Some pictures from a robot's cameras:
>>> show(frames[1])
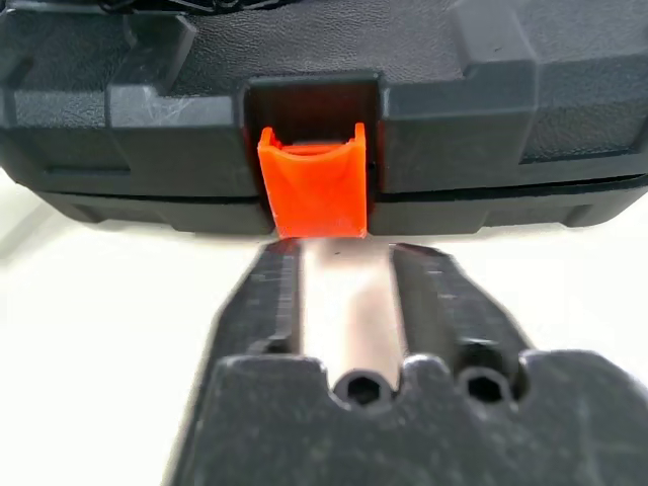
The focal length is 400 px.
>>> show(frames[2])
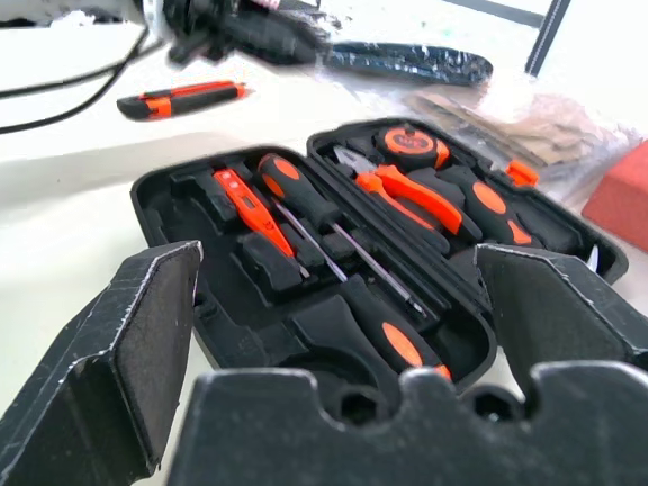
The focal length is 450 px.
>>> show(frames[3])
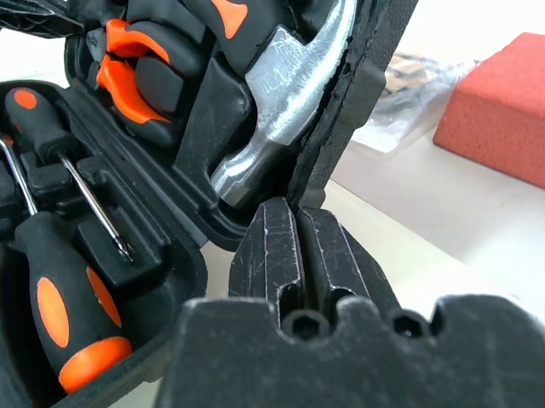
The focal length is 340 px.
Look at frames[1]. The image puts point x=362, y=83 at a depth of 95mm.
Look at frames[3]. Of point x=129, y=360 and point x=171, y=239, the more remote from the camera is point x=171, y=239.
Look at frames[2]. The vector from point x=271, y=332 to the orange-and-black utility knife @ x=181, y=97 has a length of 320mm.
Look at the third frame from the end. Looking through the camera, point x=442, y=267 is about 82mm away.
